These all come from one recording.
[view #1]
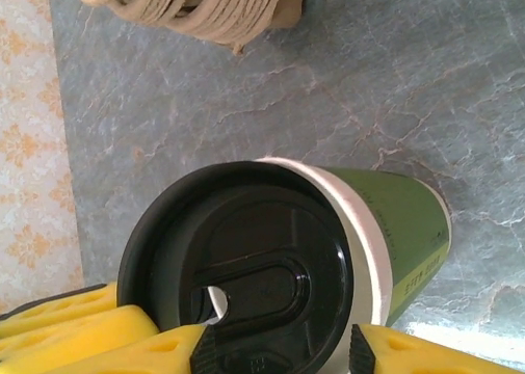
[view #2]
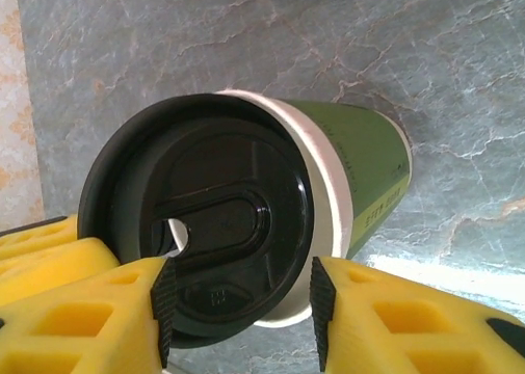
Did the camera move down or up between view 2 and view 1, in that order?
up
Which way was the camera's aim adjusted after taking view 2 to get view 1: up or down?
up
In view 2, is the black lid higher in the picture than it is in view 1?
yes
